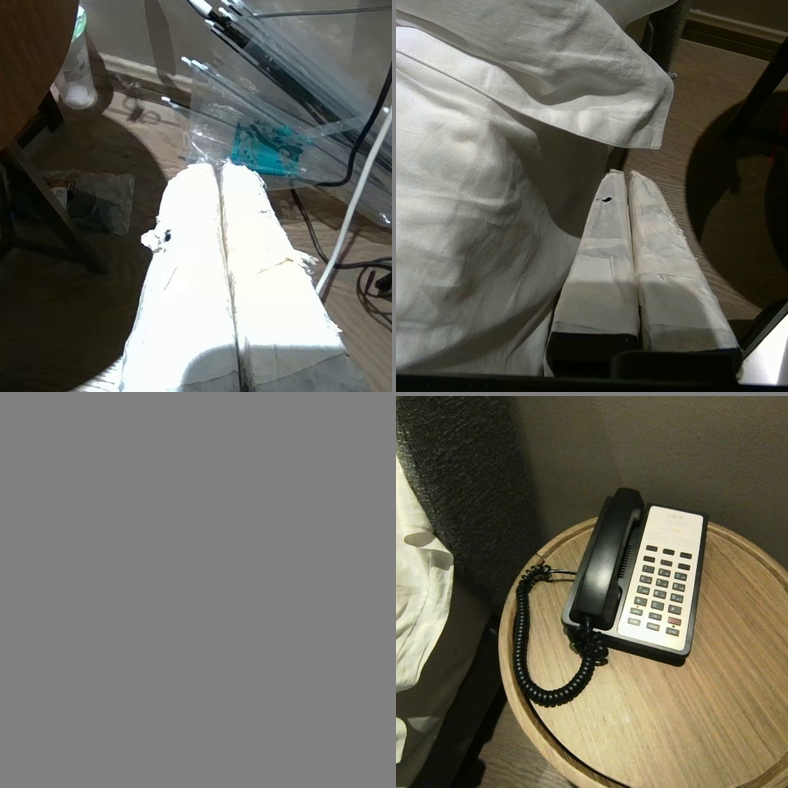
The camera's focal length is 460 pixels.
Prompt: If you measured from the camera, would point (152, 109) or point (386, 13) be closer?
Response: point (386, 13)

Prompt: Find the distance between point (307, 153) and the camera. [meters] Digits only.
Response: 0.578

Prompt: Between point (243, 95) and point (156, 148), which is further from where the shot was taken?
Response: point (156, 148)

Prompt: Please tell me the depth of point (276, 106) as seen from the camera. [meters] Digits only.
Response: 0.578

Prompt: camera to point (0, 16) distance pls
[meters] Digits only.
Response: 0.233

Prompt: Not the pixel distance, the real one: how far is point (152, 109) from point (307, 153)? [meters] Digits only.
Response: 0.327

